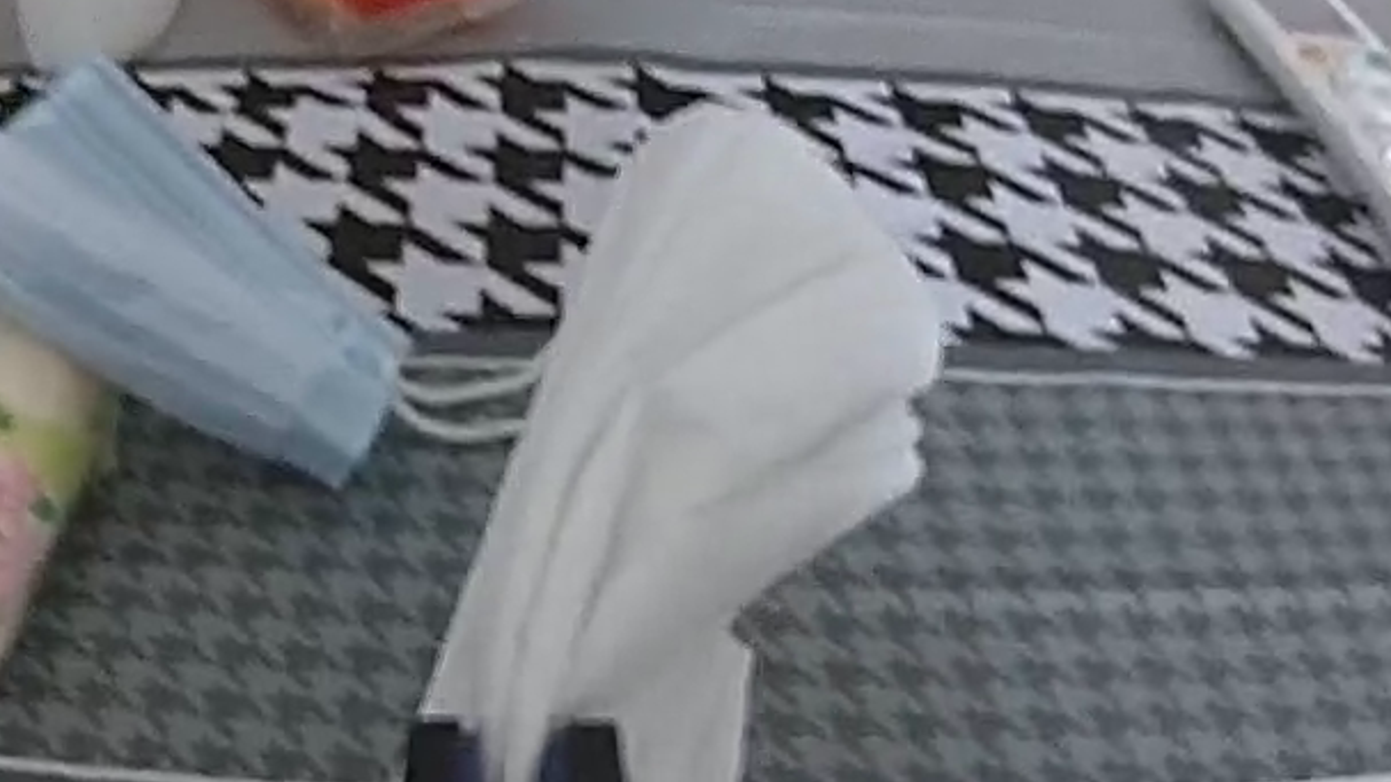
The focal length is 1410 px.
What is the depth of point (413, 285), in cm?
31.0
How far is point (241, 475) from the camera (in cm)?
26.5
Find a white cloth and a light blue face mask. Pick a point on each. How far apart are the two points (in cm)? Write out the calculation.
White cloth: pixel (739, 358), depth: about 14.2 cm
Light blue face mask: pixel (90, 223), depth: about 23.6 cm
Gap across the image: about 10.0 cm
Depth gap = 23.6 - 14.2 = 9.4 cm
Total distance = sqrt(gap across the image^2 + depth gap^2) = sqrt(10.0^2 + 9.4^2) = 13.7 cm
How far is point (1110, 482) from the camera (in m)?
0.26
